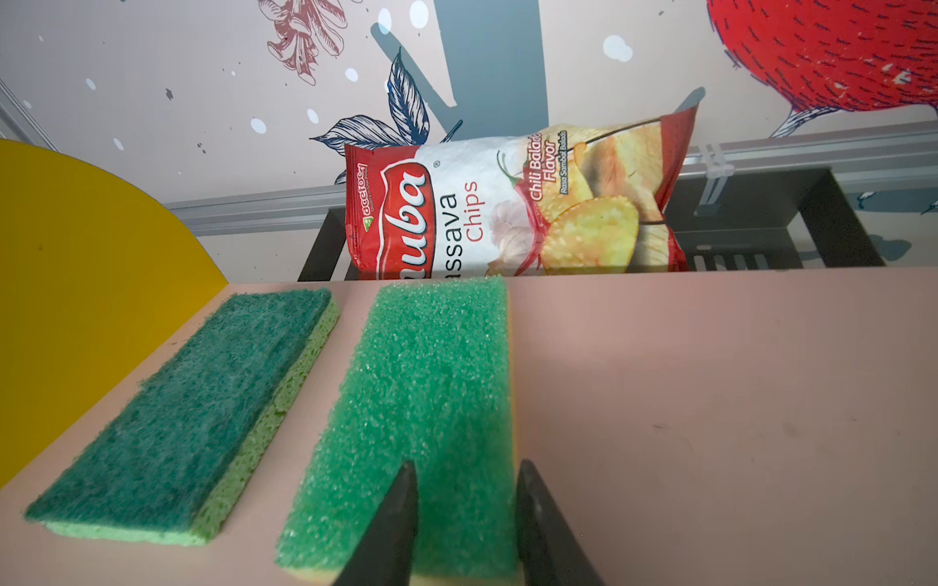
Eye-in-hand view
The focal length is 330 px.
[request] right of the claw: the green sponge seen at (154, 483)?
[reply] No
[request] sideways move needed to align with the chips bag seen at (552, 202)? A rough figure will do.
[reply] Right: 6 cm
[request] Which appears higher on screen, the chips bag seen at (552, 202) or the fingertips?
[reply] The chips bag seen at (552, 202)
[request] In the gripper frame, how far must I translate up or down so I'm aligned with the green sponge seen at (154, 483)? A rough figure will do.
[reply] Down: 2 cm
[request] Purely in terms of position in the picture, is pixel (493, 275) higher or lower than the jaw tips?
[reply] Higher
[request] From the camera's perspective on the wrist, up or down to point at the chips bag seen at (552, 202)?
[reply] Up
